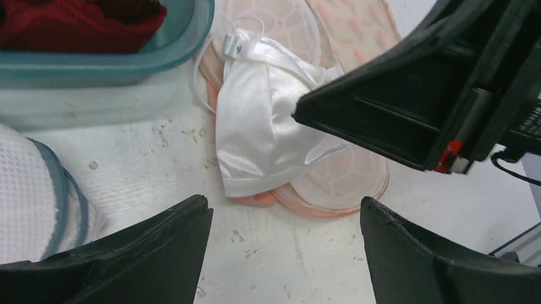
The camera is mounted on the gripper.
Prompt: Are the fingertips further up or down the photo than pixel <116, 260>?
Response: Up.

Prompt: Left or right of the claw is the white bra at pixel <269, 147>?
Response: Left.

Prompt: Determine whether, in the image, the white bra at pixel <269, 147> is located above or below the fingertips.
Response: Above.

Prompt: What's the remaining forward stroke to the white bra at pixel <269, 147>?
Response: 9 cm.

